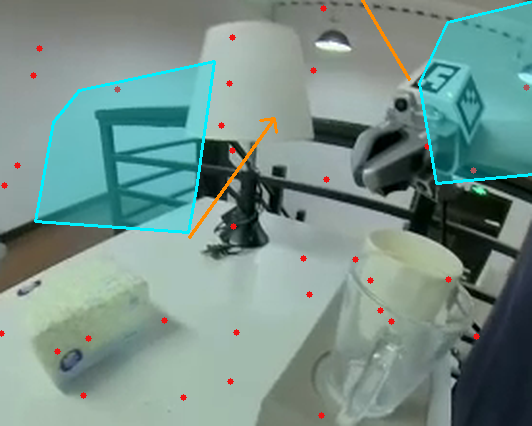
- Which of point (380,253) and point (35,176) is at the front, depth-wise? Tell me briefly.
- That's point (380,253).
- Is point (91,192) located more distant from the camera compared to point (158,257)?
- Yes
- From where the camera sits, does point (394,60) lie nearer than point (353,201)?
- No
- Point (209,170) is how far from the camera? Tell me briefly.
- Somewhere near 4 ft.
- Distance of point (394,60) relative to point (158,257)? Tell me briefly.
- About 15 ft.
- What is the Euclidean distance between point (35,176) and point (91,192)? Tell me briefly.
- 2 ft
